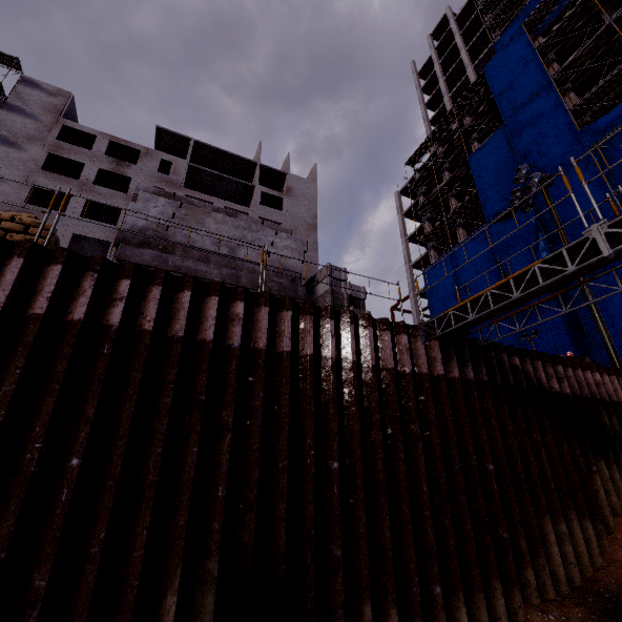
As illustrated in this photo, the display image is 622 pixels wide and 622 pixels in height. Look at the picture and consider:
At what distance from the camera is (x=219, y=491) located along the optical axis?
5.13 metres

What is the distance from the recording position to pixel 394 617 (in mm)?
5422

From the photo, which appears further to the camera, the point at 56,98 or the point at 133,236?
the point at 56,98

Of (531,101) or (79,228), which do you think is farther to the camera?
(79,228)

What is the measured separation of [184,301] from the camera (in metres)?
6.14

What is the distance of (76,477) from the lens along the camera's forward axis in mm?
4515

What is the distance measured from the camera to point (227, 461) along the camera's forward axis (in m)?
5.35

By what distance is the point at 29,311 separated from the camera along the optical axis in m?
5.16

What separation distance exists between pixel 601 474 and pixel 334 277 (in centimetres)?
919

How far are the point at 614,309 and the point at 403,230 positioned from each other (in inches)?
1039

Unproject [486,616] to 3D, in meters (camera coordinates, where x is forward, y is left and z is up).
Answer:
(6.07, -3.22, -5.59)

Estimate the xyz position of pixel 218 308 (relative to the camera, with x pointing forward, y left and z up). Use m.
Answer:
(6.38, 1.75, 0.05)

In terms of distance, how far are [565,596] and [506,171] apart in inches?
1152

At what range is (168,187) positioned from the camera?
35411 mm

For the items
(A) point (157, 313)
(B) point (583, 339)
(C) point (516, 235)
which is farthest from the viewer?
(C) point (516, 235)

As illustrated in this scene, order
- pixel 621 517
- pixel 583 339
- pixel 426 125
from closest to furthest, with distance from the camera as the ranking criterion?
pixel 621 517 < pixel 583 339 < pixel 426 125

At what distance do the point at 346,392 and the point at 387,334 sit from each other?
1.83m

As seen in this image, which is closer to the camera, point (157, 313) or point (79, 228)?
point (157, 313)

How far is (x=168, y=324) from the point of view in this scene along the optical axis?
19.7 feet

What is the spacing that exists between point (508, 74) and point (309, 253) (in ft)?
81.2

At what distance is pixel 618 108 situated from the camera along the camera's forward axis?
68.0 feet

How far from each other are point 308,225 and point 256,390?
37607mm

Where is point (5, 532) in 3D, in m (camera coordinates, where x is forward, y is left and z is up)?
(4.05, 3.64, -2.64)
